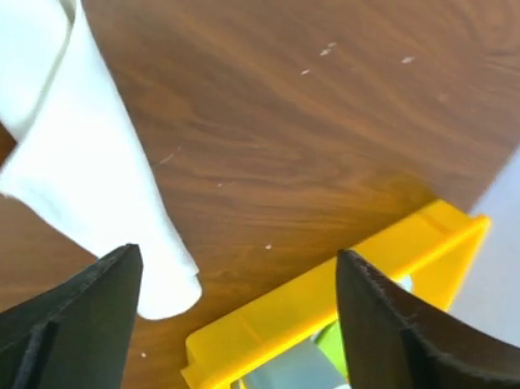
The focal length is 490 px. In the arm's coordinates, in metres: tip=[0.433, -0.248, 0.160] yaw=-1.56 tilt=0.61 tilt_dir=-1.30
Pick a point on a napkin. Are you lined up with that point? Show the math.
Napkin: at (3, 10)
Spot straight below the gripper: (100, 92)
Offset right in the image ≈ -0.030 m
Offset up in the image ≈ 0.046 m
Image right, in the arm's axes = (cos(yaw), sin(yaw)) = (cos(-1.56), sin(-1.56)) = (0.011, -1.000)
Image up, in the arm's axes = (-sin(yaw), cos(yaw)) = (1.000, 0.011)
Move = offset right × image right + offset up × image up = -0.030 × (0.011, -1.000) + 0.046 × (1.000, 0.011) = (0.046, 0.031) m
New position = tip + move = (0.433, -0.248) + (0.046, 0.031) = (0.479, -0.217) m
Distance to move = √(0.046² + 0.031²) = 0.055 m
Lined up (within 0.02 m)? 0.055 ≥ 0.02, so no
